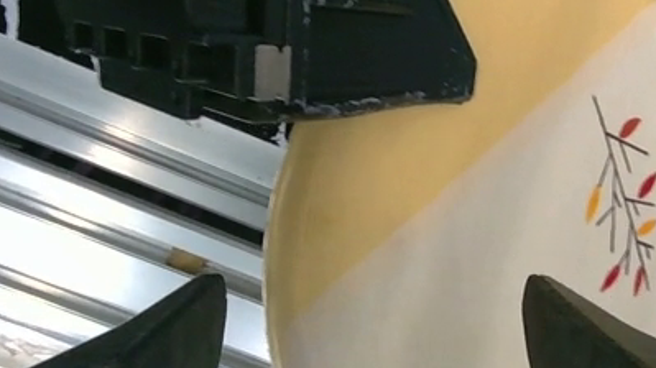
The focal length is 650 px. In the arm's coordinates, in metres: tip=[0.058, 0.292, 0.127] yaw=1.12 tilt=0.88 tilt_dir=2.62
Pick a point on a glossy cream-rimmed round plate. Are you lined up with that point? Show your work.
Glossy cream-rimmed round plate: pixel (577, 171)
Where the gripper would land if lowered straight down: (364, 278)
Error right in the image ≈ 0.080 m
Error up in the image ≈ 0.033 m
Image right, in the arm's axes = (cos(yaw), sin(yaw)) = (cos(1.12), sin(1.12)) = (0.436, 0.900)
Image up, in the arm's axes = (-sin(yaw), cos(yaw)) = (-0.900, 0.436)
Move = error right × image right + error up × image up = 0.080 × (0.436, 0.900) + 0.033 × (-0.900, 0.436) = (0.005, 0.086) m
Goal = tip + move = (0.058, 0.292) + (0.005, 0.086) = (0.063, 0.378) m
Length of the move = √(0.005² + 0.086²) = 0.086 m
Lined up (within 0.02 m)? 0.086 ≥ 0.02, so no
